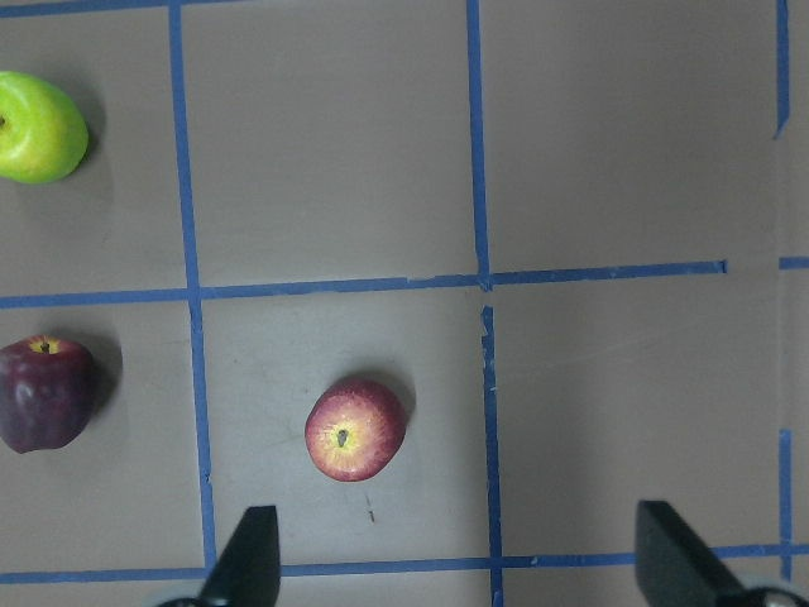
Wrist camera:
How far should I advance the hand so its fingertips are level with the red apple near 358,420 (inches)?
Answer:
10.3 in
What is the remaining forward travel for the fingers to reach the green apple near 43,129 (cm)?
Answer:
28.9 cm
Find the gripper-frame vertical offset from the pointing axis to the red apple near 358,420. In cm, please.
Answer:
Down 5.6 cm
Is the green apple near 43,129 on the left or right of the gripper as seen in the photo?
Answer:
Left
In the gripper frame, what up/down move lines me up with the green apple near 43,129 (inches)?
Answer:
Up 6.1 in
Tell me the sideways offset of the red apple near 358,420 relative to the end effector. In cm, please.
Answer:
Left 5.0 cm
